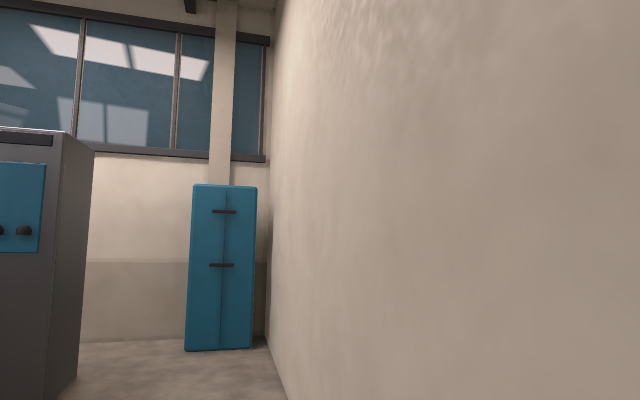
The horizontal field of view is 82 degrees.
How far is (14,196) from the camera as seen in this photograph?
2004mm

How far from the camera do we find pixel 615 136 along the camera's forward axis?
1.293ft

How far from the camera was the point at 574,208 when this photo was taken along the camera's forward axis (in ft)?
1.43

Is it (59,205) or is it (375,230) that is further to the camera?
(59,205)

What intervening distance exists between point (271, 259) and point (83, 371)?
157.0 cm

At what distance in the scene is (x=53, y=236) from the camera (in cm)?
204.3

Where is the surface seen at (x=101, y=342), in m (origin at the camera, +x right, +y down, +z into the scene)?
(-1.923, 1.254, 3.225)

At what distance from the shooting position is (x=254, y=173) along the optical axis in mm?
3721

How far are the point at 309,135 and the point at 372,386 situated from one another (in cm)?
128.2

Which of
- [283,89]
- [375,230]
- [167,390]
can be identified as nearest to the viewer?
[375,230]

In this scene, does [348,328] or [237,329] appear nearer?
[348,328]

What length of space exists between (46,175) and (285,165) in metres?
1.45

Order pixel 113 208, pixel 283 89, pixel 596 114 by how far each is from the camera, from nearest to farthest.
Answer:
pixel 596 114 → pixel 283 89 → pixel 113 208

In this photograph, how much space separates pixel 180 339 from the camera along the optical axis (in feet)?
11.04

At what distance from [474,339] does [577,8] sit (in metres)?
0.49

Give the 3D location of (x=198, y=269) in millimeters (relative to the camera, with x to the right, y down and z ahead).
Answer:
(-1014, 580, 3060)

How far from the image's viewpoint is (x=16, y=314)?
6.458 ft

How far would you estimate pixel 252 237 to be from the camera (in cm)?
319.1

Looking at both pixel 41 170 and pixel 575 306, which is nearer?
pixel 575 306

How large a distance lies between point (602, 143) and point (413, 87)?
1.594 ft

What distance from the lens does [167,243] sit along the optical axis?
3464 mm

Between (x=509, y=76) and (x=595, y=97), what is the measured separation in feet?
0.50

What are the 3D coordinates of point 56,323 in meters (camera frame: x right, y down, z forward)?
(-1.504, 0.705, 2.092)
